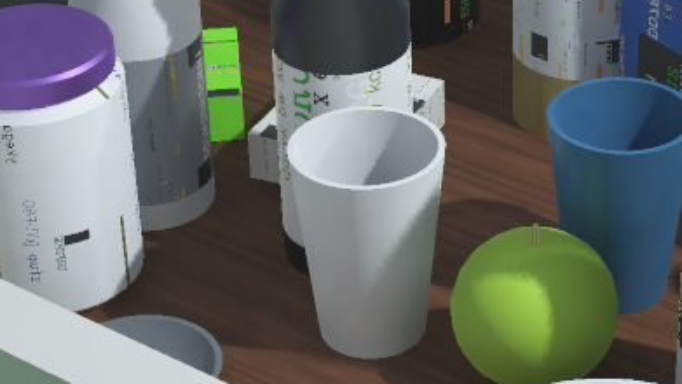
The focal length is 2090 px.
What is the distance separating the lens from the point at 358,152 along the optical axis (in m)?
0.968

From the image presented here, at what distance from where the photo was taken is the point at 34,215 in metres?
0.964

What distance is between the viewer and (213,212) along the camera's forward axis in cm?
107.4

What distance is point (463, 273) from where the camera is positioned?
3.037 feet

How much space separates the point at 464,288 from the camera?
0.918 meters

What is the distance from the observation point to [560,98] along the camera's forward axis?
96.9 cm

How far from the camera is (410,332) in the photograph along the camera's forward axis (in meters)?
0.964

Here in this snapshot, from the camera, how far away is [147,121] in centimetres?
102.7
